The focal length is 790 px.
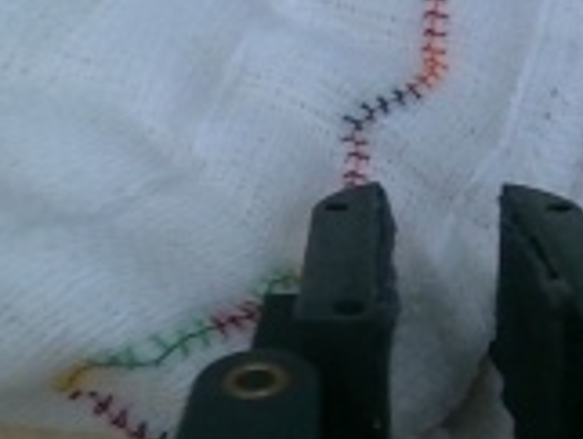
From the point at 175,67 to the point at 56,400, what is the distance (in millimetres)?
42

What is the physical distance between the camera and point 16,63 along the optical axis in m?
0.102

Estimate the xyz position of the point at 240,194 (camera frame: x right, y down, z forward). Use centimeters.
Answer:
(-0.6, -0.3, 9.5)

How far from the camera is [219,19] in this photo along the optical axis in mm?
105

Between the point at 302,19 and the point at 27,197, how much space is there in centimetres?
4.3

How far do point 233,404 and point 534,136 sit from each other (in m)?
0.057

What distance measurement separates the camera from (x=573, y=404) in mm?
68

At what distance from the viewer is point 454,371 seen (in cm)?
8.9

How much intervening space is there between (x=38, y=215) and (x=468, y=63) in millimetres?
57

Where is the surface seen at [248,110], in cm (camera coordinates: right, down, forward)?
(-0.5, -1.4, 9.9)

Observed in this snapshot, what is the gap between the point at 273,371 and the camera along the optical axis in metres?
0.068

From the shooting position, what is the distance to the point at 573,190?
0.099 meters

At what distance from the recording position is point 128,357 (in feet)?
0.291

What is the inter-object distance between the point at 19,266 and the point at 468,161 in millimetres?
55

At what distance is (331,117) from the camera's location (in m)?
0.099

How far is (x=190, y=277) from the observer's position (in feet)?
0.298

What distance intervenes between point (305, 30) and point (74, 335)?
4.9 cm

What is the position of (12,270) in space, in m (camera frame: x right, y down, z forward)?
(-0.029, 0.005, 0.087)
